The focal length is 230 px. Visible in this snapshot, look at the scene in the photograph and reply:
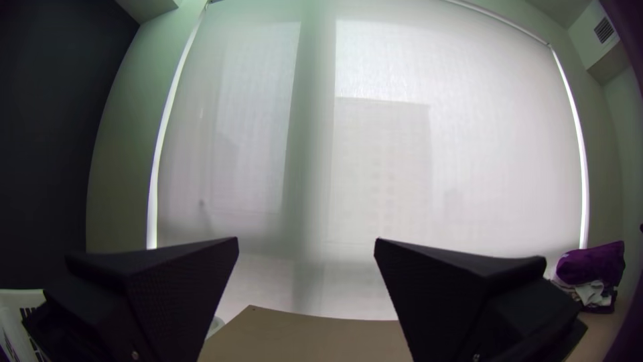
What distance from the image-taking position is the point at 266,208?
2.135 ft

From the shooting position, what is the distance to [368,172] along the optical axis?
2.053 feet

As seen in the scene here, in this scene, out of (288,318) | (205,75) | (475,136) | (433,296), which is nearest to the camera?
(433,296)

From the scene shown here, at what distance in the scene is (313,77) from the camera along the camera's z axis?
67.5 cm

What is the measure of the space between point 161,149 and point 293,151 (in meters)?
0.508

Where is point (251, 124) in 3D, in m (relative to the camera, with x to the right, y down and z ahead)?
(-0.167, -0.189, 0.686)

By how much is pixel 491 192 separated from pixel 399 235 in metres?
0.350

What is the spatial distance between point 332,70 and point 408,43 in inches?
12.16

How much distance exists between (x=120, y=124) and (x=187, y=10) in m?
0.653

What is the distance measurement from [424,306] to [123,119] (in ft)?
3.812

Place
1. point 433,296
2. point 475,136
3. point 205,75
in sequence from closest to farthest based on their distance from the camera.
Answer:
point 433,296 < point 475,136 < point 205,75

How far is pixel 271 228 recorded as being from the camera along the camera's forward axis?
64.4cm

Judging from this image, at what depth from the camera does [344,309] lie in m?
0.590

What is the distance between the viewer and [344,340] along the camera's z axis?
40.7 cm

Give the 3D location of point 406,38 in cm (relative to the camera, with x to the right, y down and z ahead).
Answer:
(35.9, -52.3, 64.4)

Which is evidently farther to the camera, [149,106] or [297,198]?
[149,106]

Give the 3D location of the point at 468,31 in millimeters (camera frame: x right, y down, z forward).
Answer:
(671, -635, 608)

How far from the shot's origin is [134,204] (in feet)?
2.305

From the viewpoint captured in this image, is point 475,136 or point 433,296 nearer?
point 433,296

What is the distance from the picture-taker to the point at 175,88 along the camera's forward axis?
75.7cm

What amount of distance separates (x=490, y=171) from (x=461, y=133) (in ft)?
0.521

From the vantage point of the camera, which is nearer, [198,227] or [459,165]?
[459,165]

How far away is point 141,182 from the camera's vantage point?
70.6 centimetres
